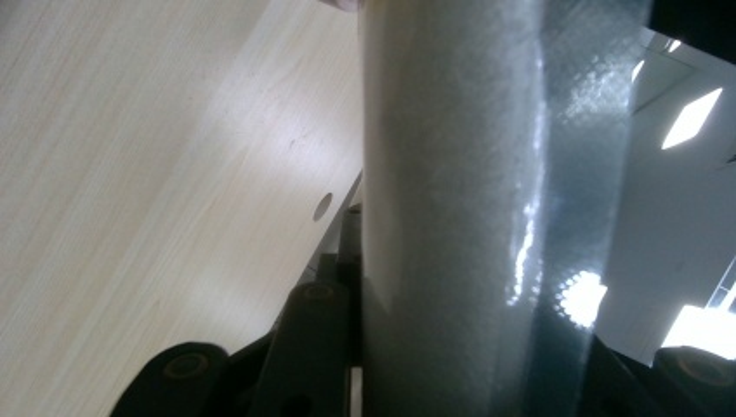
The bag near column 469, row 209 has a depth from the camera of 2.2 inches.
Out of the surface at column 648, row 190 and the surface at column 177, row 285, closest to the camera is the surface at column 177, row 285.
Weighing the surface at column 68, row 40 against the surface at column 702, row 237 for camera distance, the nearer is the surface at column 68, row 40.
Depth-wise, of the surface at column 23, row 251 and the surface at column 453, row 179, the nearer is the surface at column 453, row 179.
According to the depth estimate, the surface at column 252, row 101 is 11.5 inches from the camera.
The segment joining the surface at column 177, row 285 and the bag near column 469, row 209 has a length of 12.6 inches.
